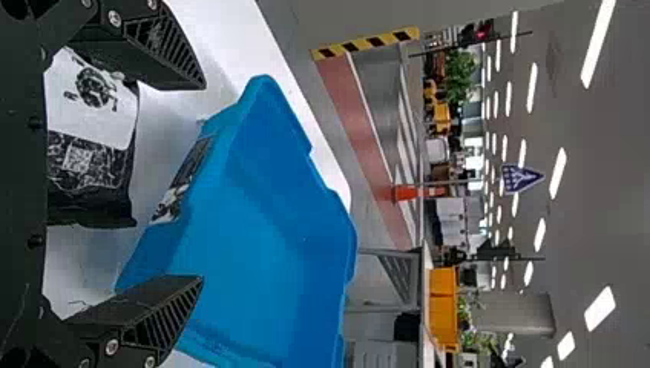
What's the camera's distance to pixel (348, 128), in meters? About 3.270 m.
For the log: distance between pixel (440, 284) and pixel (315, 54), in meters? About 1.874 m.
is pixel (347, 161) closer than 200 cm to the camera No.
